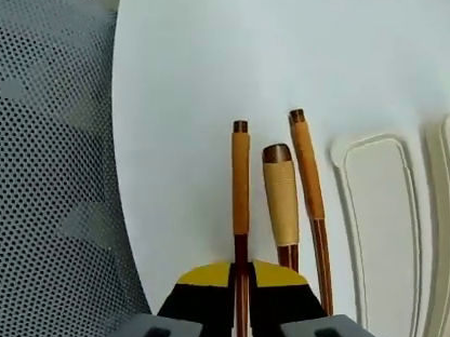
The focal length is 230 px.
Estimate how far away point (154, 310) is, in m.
0.12
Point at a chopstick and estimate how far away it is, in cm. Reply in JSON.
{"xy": [239, 137], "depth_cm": 12.3}
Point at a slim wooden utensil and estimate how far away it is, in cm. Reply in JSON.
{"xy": [277, 164], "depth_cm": 11.9}
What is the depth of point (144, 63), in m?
0.13
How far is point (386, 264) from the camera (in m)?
0.11
